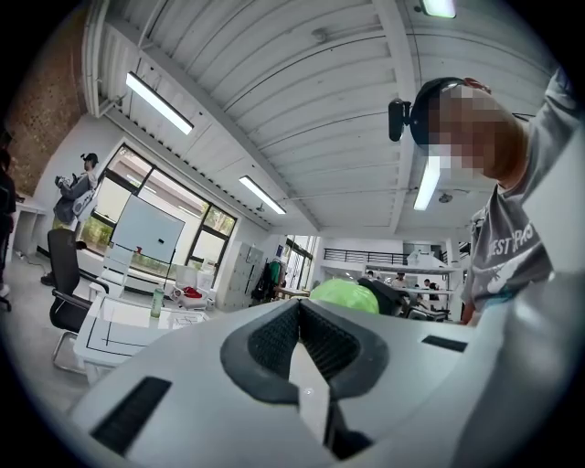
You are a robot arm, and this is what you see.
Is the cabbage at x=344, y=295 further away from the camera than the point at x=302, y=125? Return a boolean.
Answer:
false
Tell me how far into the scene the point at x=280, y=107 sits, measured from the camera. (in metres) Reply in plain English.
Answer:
The estimated depth of the point at x=280, y=107 from the camera is 1.21 meters.
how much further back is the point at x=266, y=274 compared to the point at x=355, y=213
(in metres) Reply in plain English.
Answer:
Subtracting the depth of the point at x=355, y=213 from that of the point at x=266, y=274 gives 1.38 meters.
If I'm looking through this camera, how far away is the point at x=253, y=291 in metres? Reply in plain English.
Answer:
The z-distance from the camera to the point at x=253, y=291 is 3.86 meters.
